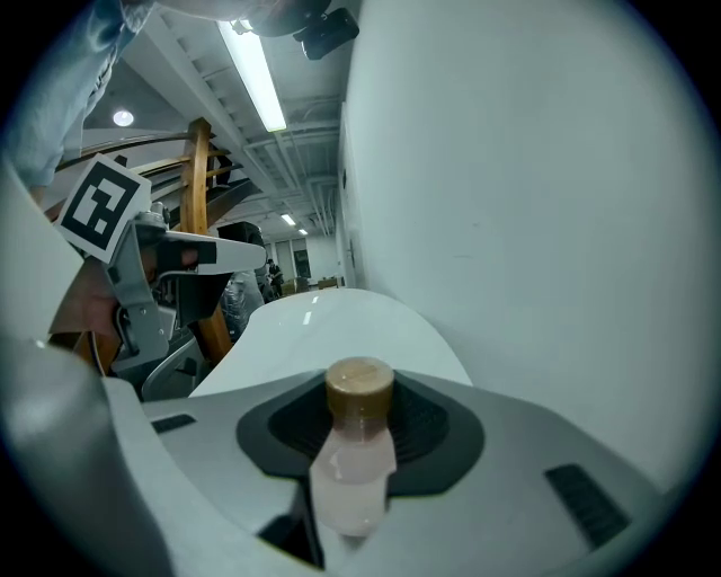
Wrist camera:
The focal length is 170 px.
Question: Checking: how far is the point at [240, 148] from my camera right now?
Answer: That's 88 cm.

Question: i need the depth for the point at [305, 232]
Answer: About 263 cm from the camera.

